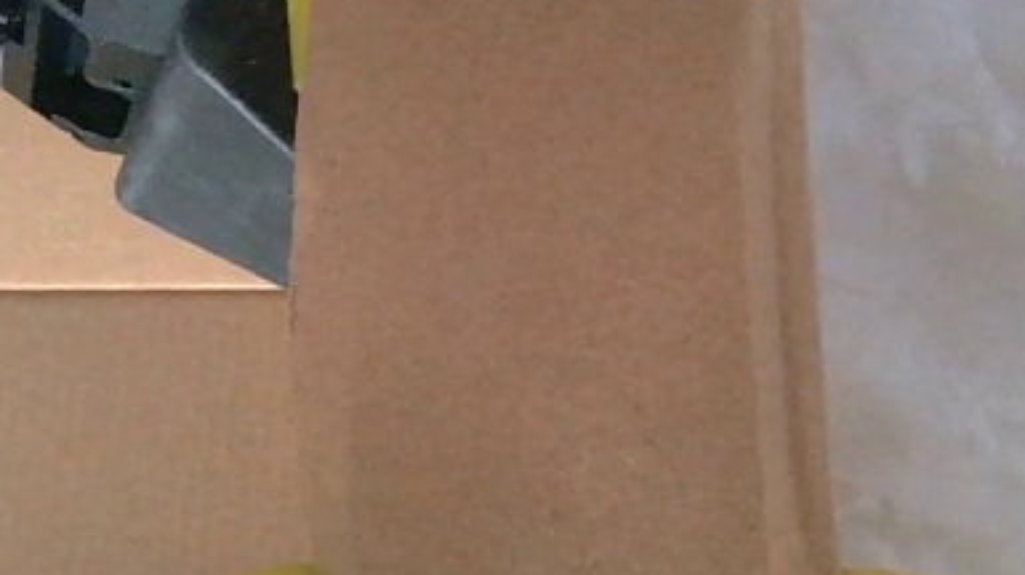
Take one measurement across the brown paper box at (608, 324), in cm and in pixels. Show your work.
Real size ≈ 4.5 cm
Edge pixels: (298, 334), (816, 319)
Apparent size = √((816 - 298)² + (334 - 319)²) = 518 px
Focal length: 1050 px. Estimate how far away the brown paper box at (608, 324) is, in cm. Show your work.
Distance from the camera = focal length · real size / apparent size = 1050 · 4.5 / 518 = 9.1 cm
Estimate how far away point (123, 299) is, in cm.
24.2
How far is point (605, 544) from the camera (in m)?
0.08
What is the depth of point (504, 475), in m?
0.08
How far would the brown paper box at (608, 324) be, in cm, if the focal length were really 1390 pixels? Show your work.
Distance from the camera = focal length · real size / apparent size = 1390 · 4.5 / 518 = 12.1 cm
